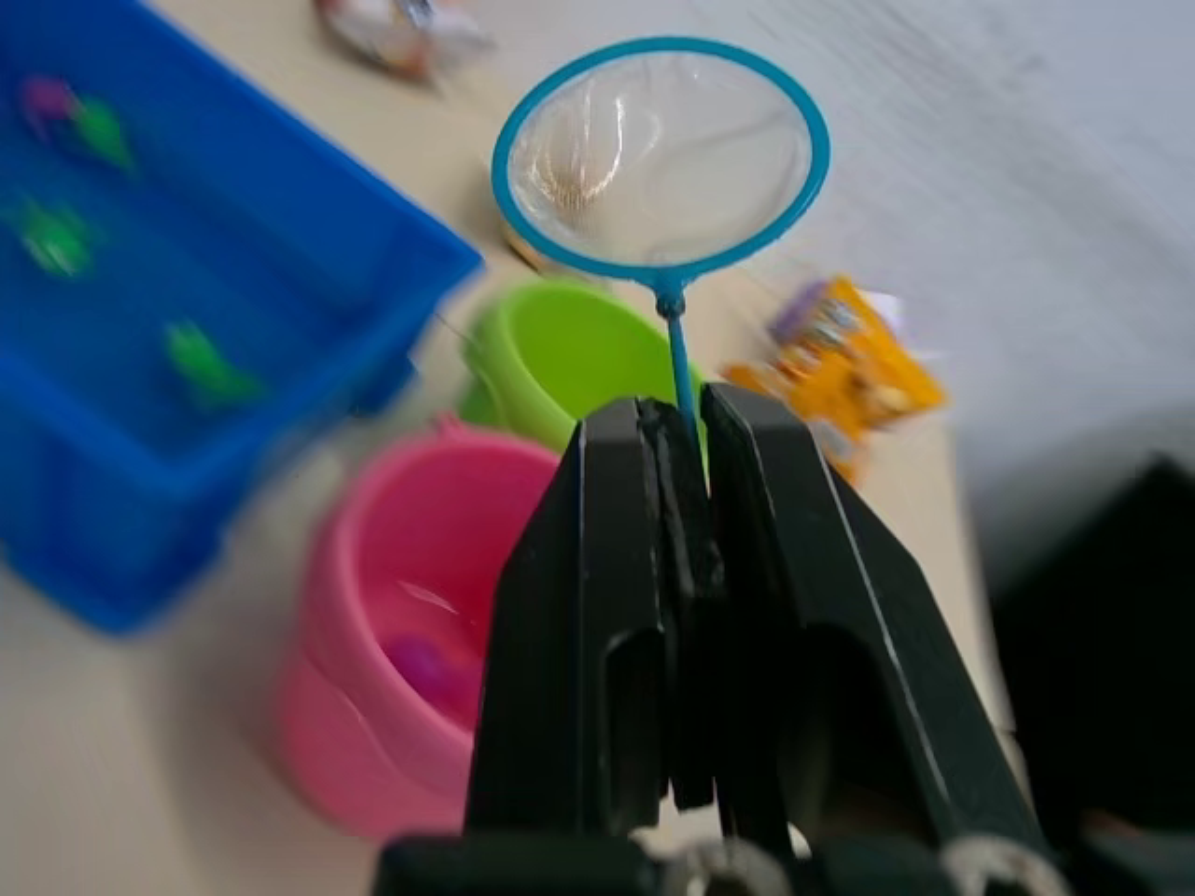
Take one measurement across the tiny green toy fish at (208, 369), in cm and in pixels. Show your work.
Physical span ≈ 1.8 cm
Endpoints: (190, 391), (221, 355)
Span in pixels = √((221 − 190)² + (391 − 355)²) = 48 px
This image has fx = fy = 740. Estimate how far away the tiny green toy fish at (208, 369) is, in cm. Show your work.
Depth = focal length × physical span ÷ span in pixels = 740 × 1.8 ÷ 48 = 27.8 cm
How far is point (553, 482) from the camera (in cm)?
7.2
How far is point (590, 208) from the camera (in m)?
0.173
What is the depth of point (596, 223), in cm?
17.1
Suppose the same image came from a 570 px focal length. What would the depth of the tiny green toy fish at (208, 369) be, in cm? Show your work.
Depth = focal length × physical span ÷ span in pixels = 570 × 1.8 ÷ 48 = 21.4 cm
